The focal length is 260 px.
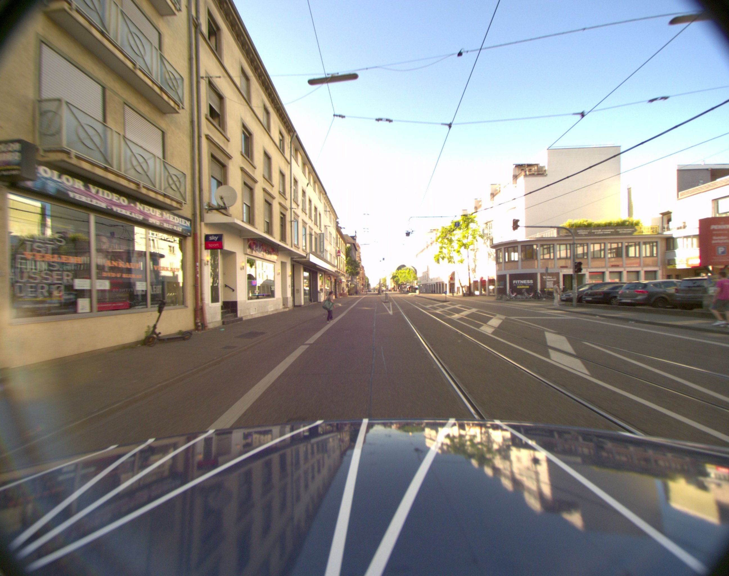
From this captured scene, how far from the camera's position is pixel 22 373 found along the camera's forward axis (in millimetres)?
4455

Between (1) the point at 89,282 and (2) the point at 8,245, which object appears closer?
(2) the point at 8,245

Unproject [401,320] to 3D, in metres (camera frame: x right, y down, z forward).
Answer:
(1.97, 1.63, 14.12)

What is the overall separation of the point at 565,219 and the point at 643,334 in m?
30.1

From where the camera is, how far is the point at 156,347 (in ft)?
22.1

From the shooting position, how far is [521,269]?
2794 centimetres

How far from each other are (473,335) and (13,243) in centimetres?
1151

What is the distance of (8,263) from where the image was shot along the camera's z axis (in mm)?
4570

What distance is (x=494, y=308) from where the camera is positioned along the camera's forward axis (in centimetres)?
2197

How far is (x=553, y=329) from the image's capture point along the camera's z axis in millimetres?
10558

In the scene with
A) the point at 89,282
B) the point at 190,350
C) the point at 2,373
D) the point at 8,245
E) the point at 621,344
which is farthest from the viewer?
the point at 621,344

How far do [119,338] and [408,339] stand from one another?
7883 millimetres

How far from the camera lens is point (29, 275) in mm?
4899

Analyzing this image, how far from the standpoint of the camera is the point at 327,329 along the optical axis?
434 inches

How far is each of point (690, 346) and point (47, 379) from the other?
15.3 meters

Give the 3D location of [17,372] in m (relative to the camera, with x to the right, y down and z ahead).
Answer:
(-5.97, 1.40, 4.38)

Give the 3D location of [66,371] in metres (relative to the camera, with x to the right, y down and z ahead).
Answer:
(-5.81, 1.56, 4.97)

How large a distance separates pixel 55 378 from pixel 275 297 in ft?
36.6

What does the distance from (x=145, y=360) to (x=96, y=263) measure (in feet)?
8.71

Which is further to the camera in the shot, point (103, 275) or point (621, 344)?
point (621, 344)

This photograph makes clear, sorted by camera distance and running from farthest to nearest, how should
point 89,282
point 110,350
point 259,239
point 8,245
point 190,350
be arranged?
point 259,239 → point 190,350 → point 110,350 → point 89,282 → point 8,245

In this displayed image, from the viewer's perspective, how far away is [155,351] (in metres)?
6.64
